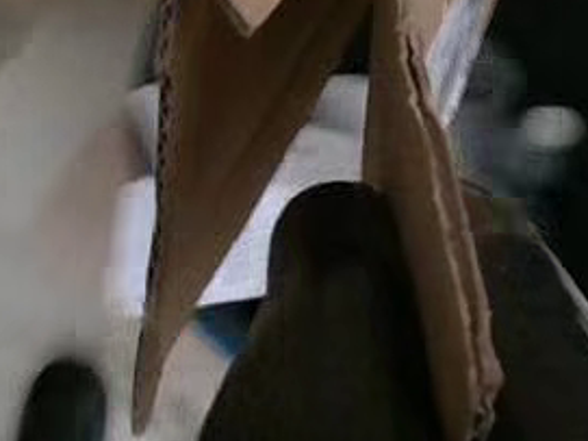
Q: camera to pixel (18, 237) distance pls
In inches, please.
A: 29.7in
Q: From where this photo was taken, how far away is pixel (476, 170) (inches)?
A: 23.1in
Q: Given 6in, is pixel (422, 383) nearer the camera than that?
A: Yep
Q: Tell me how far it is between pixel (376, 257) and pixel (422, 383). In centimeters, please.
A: 1.1cm
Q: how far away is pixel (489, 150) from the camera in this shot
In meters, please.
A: 0.589m
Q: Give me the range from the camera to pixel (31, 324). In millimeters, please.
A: 739mm
